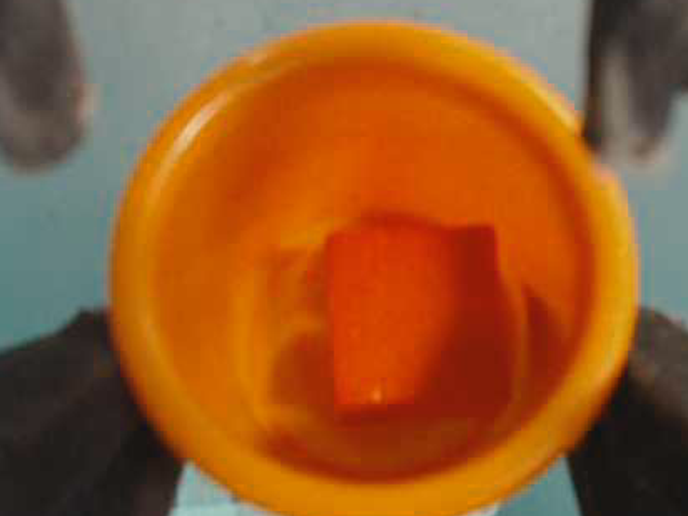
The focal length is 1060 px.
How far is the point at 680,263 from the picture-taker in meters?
0.230

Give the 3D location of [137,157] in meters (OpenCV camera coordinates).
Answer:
(-0.048, -0.024, 0.250)

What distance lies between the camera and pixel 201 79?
0.833 feet

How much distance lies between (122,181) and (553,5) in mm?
109

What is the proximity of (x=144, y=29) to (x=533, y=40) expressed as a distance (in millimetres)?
94

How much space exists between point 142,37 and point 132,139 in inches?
1.04

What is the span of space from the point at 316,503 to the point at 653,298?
0.466 feet

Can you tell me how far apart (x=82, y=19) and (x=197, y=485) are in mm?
117

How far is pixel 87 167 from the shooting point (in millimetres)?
251

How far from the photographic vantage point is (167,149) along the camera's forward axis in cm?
11.6

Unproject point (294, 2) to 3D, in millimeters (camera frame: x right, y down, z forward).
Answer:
(-12, -62, 256)

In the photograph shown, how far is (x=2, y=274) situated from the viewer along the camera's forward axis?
247 millimetres

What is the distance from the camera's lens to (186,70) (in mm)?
255

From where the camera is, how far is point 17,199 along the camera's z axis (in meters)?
0.251

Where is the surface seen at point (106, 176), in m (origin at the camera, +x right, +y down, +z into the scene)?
(-0.056, -0.019, 0.250)

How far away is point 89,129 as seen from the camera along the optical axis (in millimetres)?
254

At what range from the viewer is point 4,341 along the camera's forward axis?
243 mm
